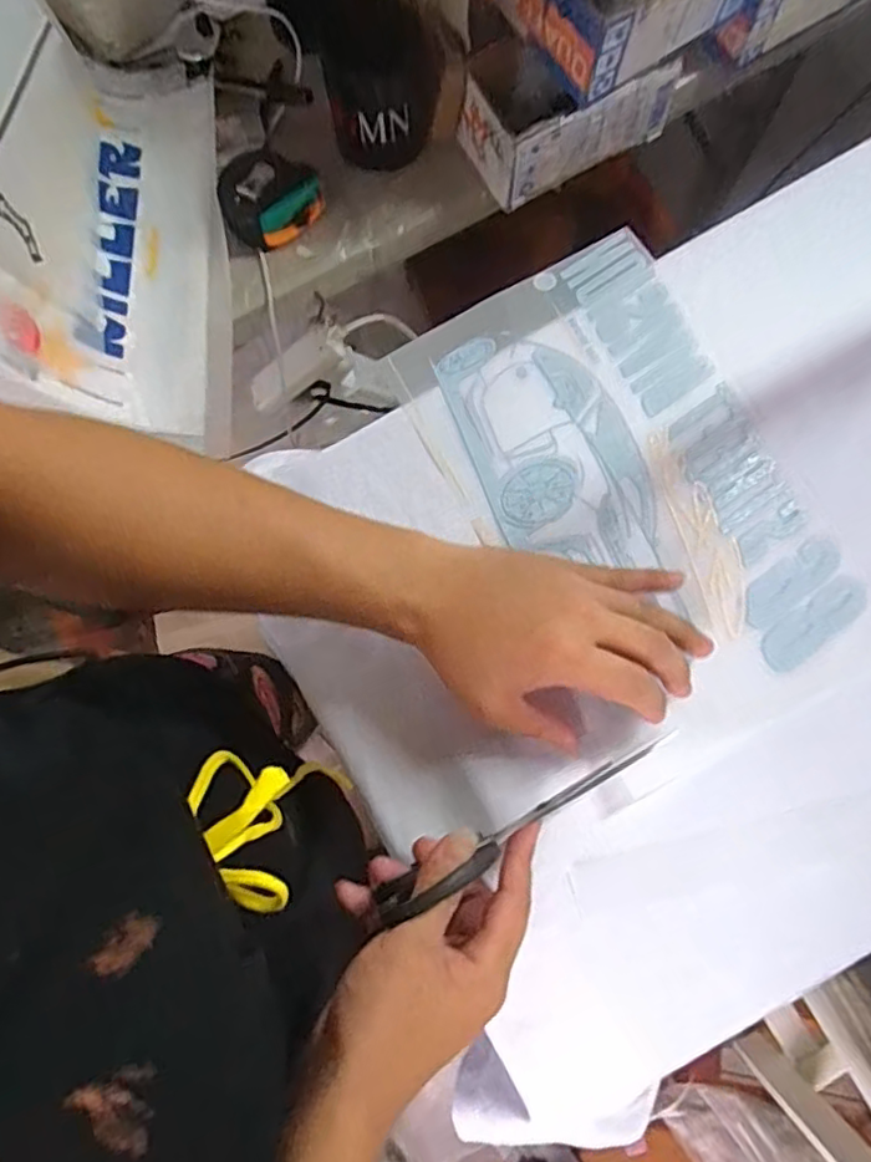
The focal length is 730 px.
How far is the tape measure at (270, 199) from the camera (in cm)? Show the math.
Edge pixels: (217, 198), (324, 198)
Real span ≈ 8.8 cm
Span in the image = 324 − 217 = 107 px
Depth = focal length × real span / span in the image = 730 × 8.8 / 107 = 60.0 cm
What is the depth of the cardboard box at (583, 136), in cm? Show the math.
Edge pixels: (457, 133), (666, 121)
Real span ≈ 17.2 cm
Span in the image = √((666 − 457)² + (133 − 121)²) = 209 px
Depth = focal length × real span / span in the image = 730 × 17.2 / 209 = 60.1 cm
